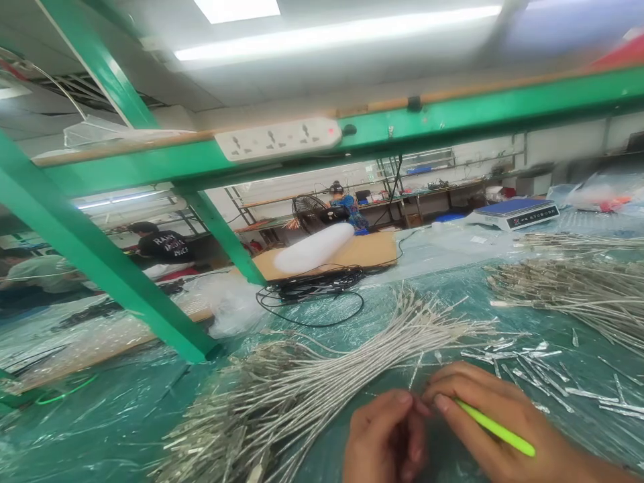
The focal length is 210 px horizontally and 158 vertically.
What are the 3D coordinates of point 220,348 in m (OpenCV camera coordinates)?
(-0.227, 0.335, 0.579)

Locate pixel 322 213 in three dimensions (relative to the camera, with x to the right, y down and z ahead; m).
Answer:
(0.014, -0.246, 1.462)

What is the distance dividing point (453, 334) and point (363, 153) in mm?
661

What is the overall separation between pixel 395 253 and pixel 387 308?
38.3 cm

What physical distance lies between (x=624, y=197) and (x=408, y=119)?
45.93 inches

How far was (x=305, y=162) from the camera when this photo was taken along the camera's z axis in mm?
621

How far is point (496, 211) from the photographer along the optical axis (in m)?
0.754

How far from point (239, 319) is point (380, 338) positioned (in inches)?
15.97

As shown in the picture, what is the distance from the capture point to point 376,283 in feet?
2.135

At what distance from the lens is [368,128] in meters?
0.334

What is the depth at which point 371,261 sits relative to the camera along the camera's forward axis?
79.0 centimetres

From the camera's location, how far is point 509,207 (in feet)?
2.422

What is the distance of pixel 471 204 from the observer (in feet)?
10.020

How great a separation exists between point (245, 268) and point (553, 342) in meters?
0.864

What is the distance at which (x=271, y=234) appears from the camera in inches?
183.59

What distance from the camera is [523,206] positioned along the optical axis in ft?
2.360

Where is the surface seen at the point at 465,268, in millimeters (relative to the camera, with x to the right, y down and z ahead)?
(450, 114, 570)
